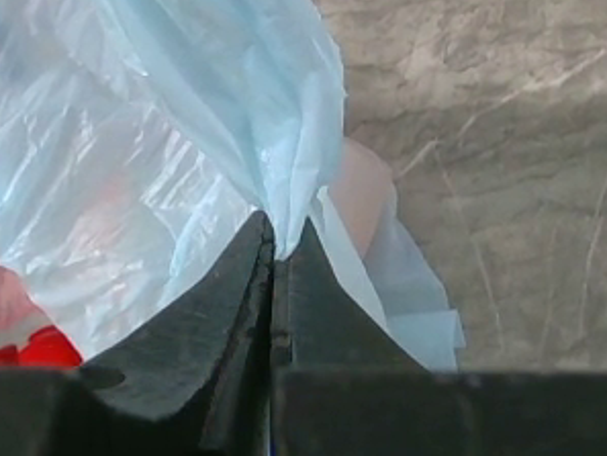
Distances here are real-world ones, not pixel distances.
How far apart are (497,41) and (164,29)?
5.43 inches

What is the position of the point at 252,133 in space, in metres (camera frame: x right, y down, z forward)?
(-0.010, -0.019, 0.157)

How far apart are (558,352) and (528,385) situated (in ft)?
0.716

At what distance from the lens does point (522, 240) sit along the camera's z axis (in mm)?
249

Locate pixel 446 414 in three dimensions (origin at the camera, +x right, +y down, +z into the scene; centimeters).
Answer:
(0.6, 0.7, 3.4)

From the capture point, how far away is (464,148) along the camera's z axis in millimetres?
260

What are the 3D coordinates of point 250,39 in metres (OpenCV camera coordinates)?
(-0.011, -0.037, 0.156)

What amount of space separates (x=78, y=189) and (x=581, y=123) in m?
0.151

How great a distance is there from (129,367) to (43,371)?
0.047 metres

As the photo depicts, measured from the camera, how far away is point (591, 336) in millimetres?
237

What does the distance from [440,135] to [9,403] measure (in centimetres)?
24.0

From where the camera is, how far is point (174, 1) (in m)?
0.156

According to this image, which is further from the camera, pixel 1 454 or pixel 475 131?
pixel 475 131

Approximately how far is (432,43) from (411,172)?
0.148ft

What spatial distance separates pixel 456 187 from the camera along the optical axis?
0.260 meters

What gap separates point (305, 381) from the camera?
0.036 m

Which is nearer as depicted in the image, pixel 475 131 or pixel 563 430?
pixel 563 430

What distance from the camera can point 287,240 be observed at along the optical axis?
0.129 m

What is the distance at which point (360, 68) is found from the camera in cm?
28.0

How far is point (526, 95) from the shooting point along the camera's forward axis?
25.3 cm

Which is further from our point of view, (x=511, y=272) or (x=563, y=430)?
(x=511, y=272)
